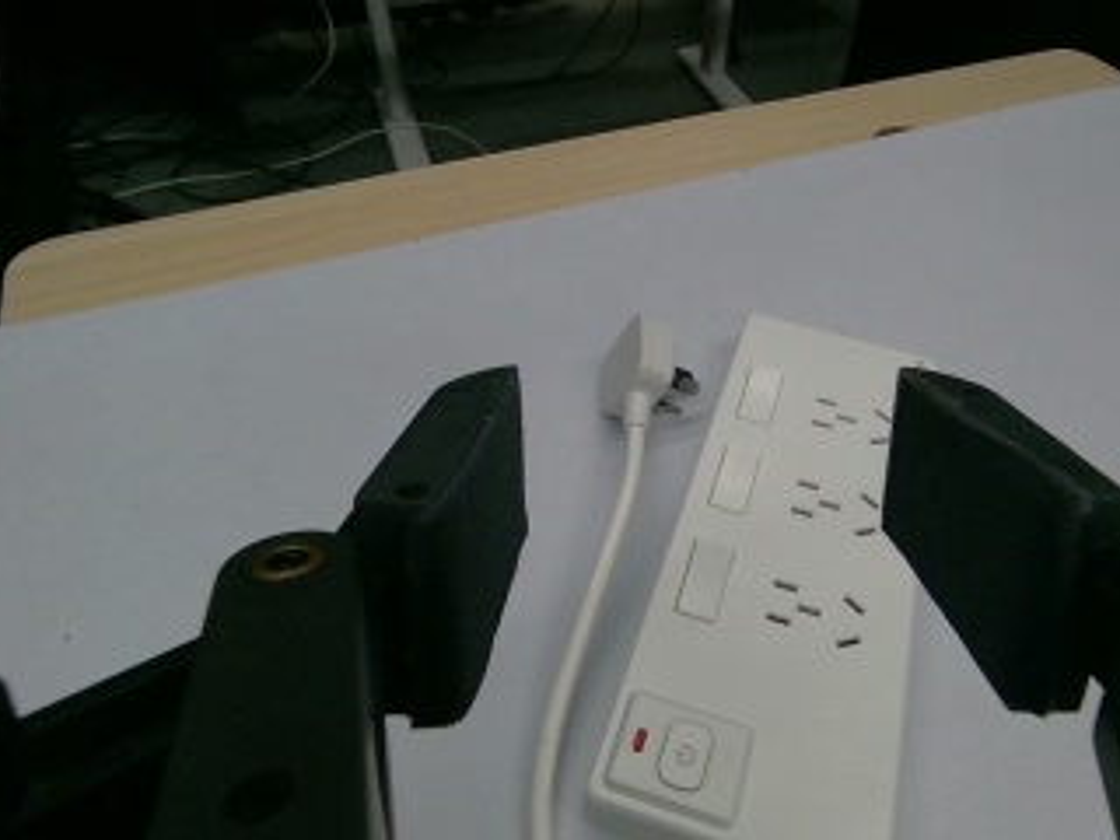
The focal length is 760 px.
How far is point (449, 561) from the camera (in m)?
0.076
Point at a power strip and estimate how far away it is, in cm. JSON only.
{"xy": [757, 715], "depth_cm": 23.0}
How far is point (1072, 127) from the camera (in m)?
0.518
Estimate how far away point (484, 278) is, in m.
0.382
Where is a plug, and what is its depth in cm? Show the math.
Location: (645, 379)
Opposite edges: (621, 419), (670, 346)
Apparent span = √((670 - 621)² + (419 - 346)²) = 88 px
Actual span ≈ 3.6 cm
Depth = focal length · actual span / apparent span = 760 · 3.6 / 88 = 31.1 cm
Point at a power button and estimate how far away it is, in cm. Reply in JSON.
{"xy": [687, 743], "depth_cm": 22.1}
